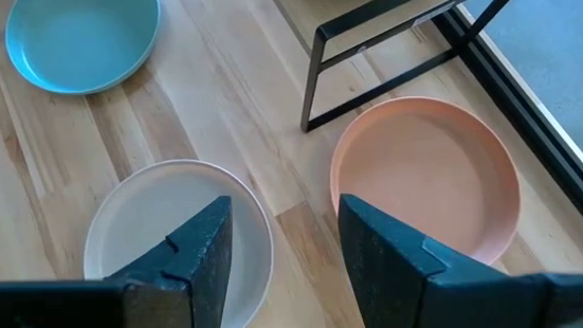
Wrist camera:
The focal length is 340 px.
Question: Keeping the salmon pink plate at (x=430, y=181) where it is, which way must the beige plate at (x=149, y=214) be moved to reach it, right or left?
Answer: right

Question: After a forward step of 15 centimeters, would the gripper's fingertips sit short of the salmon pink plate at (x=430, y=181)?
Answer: yes

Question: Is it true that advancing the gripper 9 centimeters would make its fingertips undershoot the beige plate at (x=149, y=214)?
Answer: yes

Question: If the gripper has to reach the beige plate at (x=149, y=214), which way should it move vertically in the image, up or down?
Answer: down

